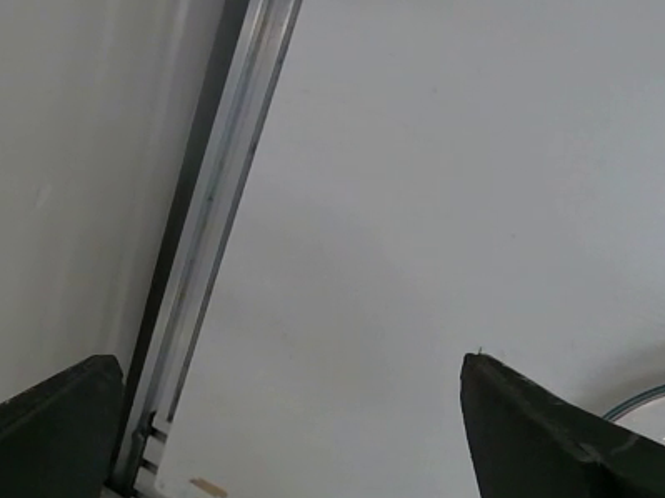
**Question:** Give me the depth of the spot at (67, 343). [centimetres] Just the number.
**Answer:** 46.3

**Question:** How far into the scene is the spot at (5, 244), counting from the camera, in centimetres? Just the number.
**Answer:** 37.4

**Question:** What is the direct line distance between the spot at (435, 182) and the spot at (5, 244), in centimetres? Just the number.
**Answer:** 26.0

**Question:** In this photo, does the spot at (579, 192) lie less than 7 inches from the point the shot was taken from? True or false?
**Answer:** False.

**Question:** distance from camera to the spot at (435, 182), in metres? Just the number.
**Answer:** 0.410

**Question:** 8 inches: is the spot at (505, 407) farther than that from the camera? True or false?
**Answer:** False.

